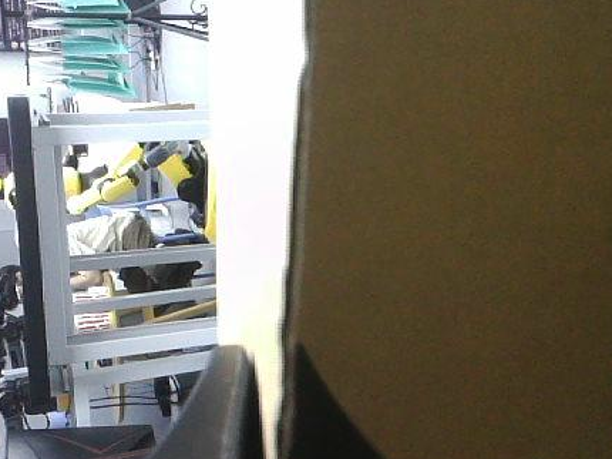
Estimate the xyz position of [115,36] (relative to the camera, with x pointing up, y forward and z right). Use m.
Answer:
(0.906, 3.231, -0.889)

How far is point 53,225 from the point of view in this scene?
5.586ft

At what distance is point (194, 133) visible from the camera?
1.842m

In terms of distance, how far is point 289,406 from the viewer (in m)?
0.094

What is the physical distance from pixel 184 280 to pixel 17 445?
167.9 cm

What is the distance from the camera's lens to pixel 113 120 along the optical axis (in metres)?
1.829

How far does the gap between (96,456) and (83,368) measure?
0.350 m

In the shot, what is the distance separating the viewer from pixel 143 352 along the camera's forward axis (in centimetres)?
194.9

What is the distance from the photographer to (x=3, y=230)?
4772 millimetres

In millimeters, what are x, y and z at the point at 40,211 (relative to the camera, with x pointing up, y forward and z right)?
(43, 1680, -648)

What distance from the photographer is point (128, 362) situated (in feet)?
6.693

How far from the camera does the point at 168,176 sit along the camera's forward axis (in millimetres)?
3246

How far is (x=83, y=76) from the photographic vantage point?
324.4 cm

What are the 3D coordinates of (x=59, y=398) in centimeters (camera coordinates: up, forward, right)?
(-47.1, 193.7, -68.8)

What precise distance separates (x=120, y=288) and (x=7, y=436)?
1458mm
